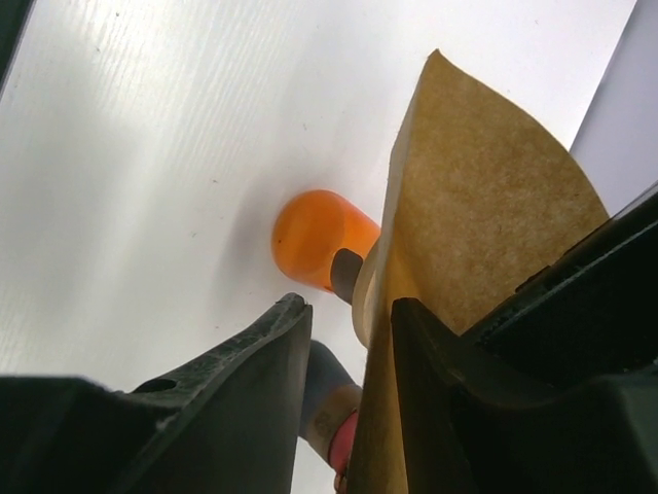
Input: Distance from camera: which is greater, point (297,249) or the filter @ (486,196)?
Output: Point (297,249) sits farther back.
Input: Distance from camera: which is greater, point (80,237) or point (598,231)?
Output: Point (80,237) sits farther back.
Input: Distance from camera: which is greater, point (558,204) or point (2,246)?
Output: Point (2,246) sits farther back.
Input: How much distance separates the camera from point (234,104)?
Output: Estimated at 33.5 cm.
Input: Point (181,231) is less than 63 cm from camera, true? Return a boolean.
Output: True
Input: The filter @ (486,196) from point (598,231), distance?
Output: About 4.0 cm, straight-line.
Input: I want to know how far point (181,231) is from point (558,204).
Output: Close to 28.9 cm.
